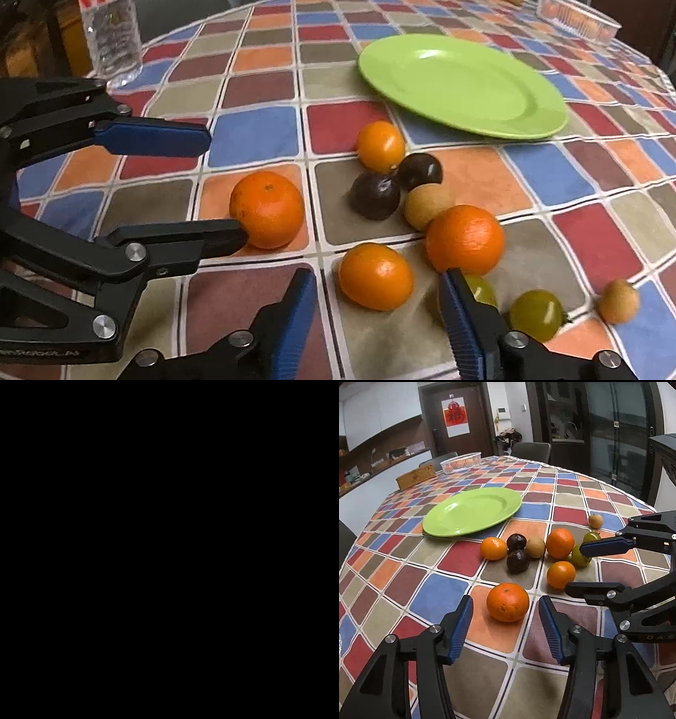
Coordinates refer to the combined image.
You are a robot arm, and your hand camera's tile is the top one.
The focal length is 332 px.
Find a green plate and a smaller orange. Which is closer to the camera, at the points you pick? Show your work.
Green plate: at (462, 85), depth ~ 32.5 cm
Smaller orange: at (376, 276), depth ~ 14.0 cm
Compare the depths: 14.0 < 32.5
Closer to the camera: smaller orange
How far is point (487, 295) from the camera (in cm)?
13.8
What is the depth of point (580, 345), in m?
0.141
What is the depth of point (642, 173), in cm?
26.8
